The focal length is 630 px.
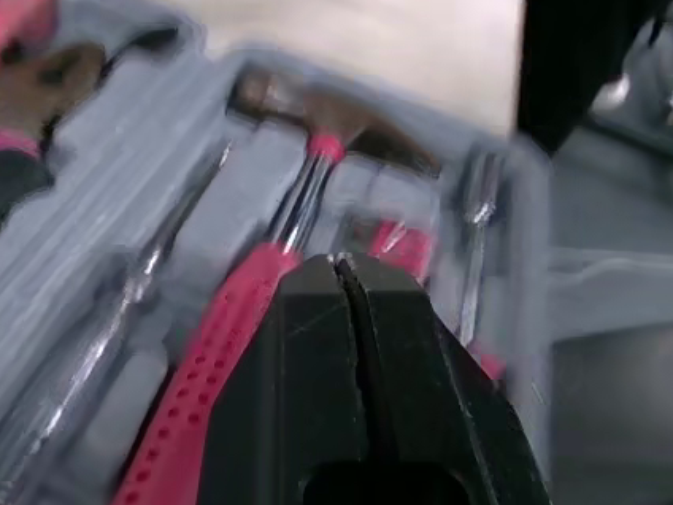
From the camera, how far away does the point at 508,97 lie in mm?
310

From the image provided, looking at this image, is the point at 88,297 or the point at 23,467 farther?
the point at 88,297

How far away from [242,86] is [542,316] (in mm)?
122

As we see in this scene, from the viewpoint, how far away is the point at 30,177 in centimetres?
15.9

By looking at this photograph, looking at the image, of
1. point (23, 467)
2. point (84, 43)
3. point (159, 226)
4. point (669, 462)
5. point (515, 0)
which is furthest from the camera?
point (515, 0)

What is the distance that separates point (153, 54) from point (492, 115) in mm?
158

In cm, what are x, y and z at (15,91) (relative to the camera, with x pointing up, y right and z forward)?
(4.9, -9.7, 17.9)

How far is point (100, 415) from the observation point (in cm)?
12.8

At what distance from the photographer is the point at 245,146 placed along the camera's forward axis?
0.640ft

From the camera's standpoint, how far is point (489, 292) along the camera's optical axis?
0.634 ft

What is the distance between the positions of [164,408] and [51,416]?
0.076 ft

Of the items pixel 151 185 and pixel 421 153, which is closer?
pixel 151 185

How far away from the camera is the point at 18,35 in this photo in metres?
0.197

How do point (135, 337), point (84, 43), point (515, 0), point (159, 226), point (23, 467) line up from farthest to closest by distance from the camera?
point (515, 0)
point (84, 43)
point (159, 226)
point (135, 337)
point (23, 467)

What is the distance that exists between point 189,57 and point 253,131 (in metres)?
0.042

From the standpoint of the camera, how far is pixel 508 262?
20.3cm

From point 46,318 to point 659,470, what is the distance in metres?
0.286

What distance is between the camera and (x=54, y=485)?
0.119 meters

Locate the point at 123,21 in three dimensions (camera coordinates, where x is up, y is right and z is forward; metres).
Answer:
(0.085, -0.079, 0.221)

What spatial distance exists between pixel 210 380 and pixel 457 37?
0.856 feet

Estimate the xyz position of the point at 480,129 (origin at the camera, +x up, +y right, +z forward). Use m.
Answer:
(0.046, 0.053, 0.236)

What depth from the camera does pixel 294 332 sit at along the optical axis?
6.9 centimetres

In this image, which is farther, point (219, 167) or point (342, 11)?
point (342, 11)
